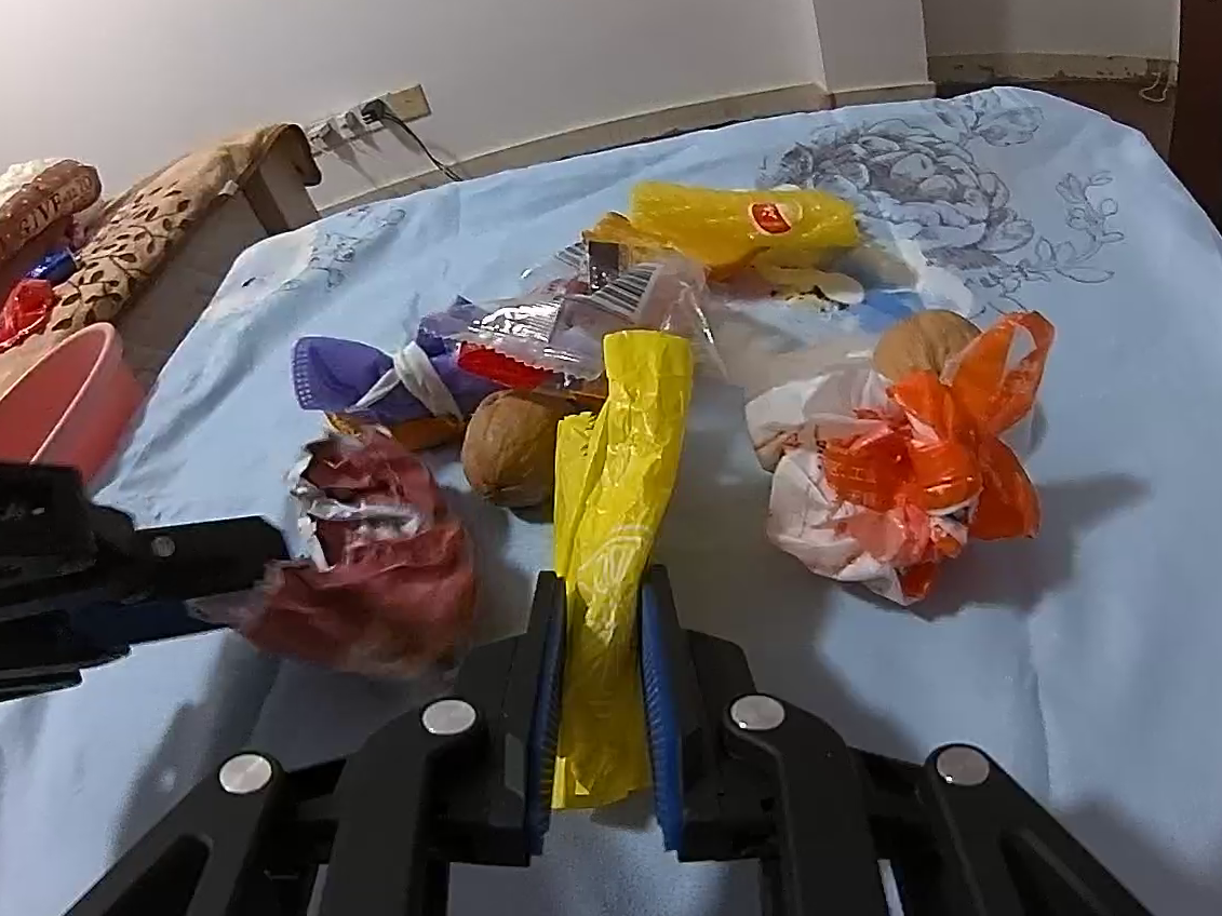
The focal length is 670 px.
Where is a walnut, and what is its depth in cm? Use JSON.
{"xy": [512, 453], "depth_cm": 17.5}
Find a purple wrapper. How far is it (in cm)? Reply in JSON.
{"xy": [360, 371], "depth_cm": 19.6}
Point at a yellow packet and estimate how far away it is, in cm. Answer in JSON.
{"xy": [740, 221], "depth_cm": 21.2}
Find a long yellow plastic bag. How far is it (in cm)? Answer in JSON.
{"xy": [620, 470], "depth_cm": 12.8}
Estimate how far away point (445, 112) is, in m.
1.592
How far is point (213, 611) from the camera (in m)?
0.133
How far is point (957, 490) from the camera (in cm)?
10.9
